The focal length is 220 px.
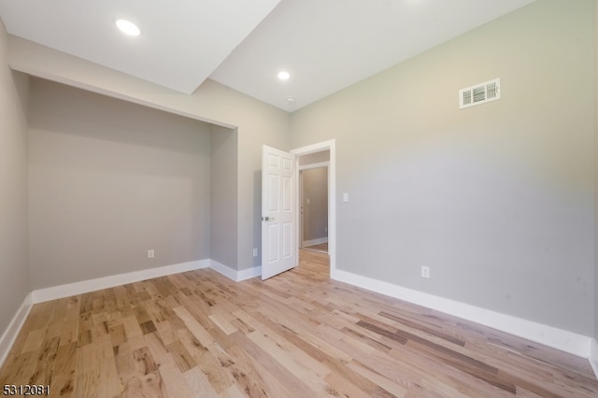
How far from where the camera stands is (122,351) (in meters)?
1.68

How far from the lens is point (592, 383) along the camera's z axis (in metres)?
1.40

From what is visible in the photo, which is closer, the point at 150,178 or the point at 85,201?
the point at 85,201

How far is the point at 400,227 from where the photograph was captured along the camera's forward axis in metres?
2.59

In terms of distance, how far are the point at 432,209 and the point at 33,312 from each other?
4.26 meters

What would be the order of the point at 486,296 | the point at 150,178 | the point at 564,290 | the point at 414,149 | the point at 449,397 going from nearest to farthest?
the point at 449,397 → the point at 564,290 → the point at 486,296 → the point at 414,149 → the point at 150,178

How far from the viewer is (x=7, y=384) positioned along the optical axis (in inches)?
52.9

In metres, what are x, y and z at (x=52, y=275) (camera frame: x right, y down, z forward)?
(-2.86, 0.88, 2.56)

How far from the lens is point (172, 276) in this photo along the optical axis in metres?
3.37

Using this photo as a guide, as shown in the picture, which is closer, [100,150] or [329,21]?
[329,21]

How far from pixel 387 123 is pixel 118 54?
287cm

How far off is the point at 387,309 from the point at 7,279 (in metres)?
3.38

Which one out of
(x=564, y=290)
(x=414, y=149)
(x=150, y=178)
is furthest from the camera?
(x=150, y=178)

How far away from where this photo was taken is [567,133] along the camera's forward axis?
1.71m

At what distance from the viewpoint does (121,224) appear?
9.93 ft

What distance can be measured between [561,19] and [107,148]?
15.7 ft

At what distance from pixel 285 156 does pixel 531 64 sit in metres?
2.84

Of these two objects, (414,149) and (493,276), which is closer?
(493,276)

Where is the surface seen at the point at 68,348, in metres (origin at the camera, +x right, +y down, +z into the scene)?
(-1.78, 1.15, 1.71)

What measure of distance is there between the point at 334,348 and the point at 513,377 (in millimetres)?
1166

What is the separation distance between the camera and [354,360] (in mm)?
1606

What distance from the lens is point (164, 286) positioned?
117 inches

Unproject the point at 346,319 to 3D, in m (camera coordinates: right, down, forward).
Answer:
(0.46, 1.18, 2.17)
